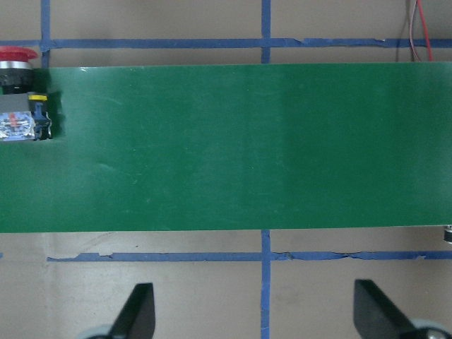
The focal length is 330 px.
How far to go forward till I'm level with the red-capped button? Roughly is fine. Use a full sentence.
The axial distance from the jaws to the red-capped button is 15 cm.
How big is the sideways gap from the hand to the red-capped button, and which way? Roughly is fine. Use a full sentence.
Seen from the wrist camera, the red-capped button is offset from the fingertips by 21 cm to the left.
